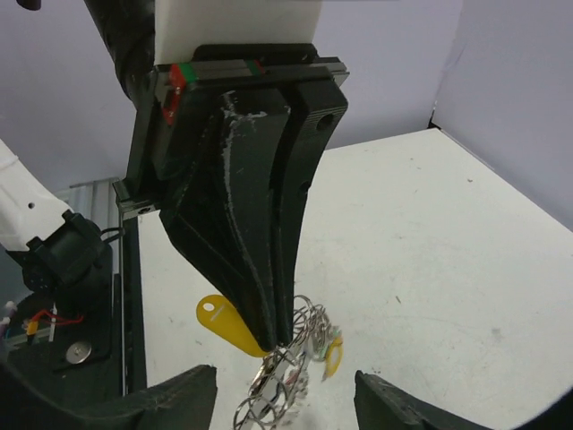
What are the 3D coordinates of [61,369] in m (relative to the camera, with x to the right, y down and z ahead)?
(-0.265, 0.185, 0.413)

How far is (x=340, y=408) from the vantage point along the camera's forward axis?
38.5 centimetres

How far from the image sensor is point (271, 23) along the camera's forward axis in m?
0.108

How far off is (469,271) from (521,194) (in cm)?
22.9

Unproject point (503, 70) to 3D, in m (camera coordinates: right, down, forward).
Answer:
(0.412, -0.270, 0.656)

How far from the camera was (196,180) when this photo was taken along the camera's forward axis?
0.443 ft

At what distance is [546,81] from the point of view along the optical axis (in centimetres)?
58.6

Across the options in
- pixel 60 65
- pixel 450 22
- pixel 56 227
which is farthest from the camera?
pixel 450 22

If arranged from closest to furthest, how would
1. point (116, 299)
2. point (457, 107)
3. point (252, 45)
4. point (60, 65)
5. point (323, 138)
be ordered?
1. point (252, 45)
2. point (323, 138)
3. point (116, 299)
4. point (60, 65)
5. point (457, 107)

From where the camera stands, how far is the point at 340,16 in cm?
63.2

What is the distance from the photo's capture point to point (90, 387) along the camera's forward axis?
1.319ft

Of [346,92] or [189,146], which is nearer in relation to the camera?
[189,146]

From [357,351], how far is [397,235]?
0.696ft

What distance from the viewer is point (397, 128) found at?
2.810ft

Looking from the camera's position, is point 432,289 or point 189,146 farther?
point 432,289

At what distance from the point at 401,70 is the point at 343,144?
0.660 ft

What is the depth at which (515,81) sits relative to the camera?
64.0cm

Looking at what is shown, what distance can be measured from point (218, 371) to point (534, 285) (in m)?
0.445

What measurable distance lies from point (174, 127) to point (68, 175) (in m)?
0.685

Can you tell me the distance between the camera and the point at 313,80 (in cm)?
11.6

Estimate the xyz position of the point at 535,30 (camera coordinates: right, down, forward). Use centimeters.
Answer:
(41.9, -30.6, 58.2)

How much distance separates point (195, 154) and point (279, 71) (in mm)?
40

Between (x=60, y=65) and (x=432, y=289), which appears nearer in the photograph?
(x=432, y=289)
